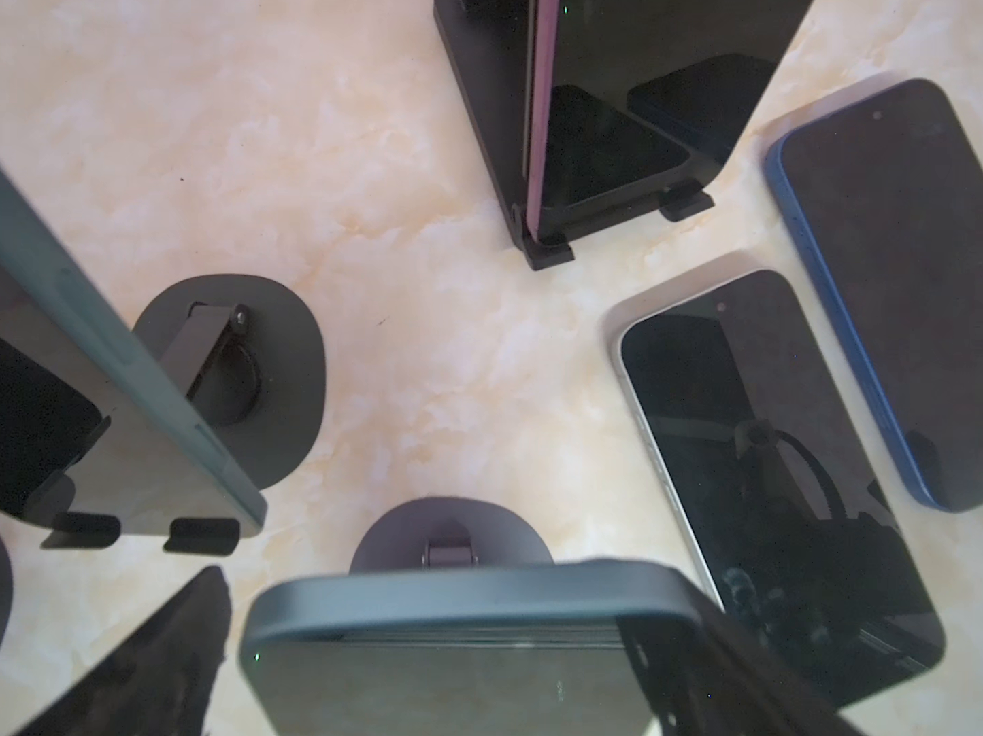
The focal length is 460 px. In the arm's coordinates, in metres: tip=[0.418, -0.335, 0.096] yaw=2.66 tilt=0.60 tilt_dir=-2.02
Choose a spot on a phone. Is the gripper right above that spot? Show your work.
Phone: at (781, 505)
Where the gripper would land: (431, 596)
Gap right in the image: about 0.127 m
Gap up in the image: about 0.002 m
Image right, in the arm's axes = (cos(yaw), sin(yaw)) = (cos(2.66), sin(2.66)) = (-0.886, 0.463)
Image up, in the arm's axes = (-sin(yaw), cos(yaw)) = (-0.463, -0.886)
Move = gap right * image right + gap up * image up = 0.127 * (-0.886, 0.463) + 0.002 * (-0.463, -0.886) = (-0.113, 0.057) m
Target = tip + move = (0.418, -0.335) + (-0.113, 0.057) = (0.305, -0.278) m
Length of the move = sqrt((-0.113)^2 + 0.057^2) = 0.127 m
Lined up (within 0.02 m)? 0.127 >= 0.02, so no
